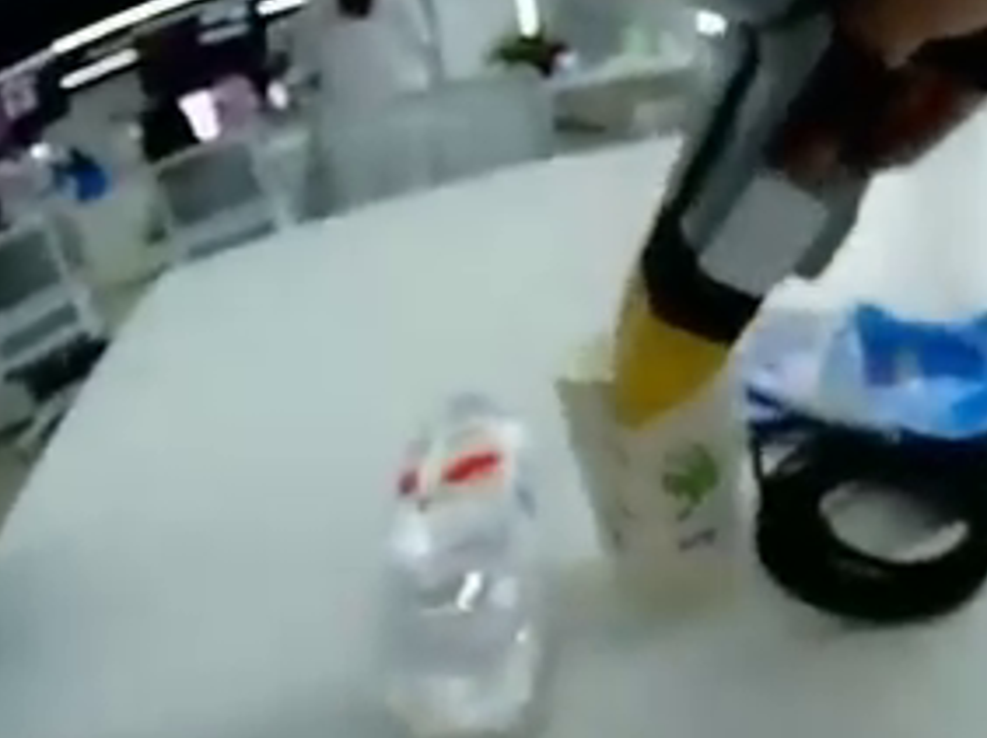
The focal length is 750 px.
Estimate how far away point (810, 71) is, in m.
0.14
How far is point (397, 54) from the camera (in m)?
2.21
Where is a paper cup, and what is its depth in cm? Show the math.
Pixel: (663, 477)
Opposite edges: (582, 482), (742, 445)
Apparent size = √((742 - 582)² + (482 - 445)²) = 164 px
Actual size ≈ 5.6 cm
Depth = focal length × actual size / apparent size = 750 × 5.6 / 164 = 25.6 cm
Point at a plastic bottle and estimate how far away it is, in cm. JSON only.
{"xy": [463, 599], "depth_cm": 25.1}
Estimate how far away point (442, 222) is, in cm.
85.5
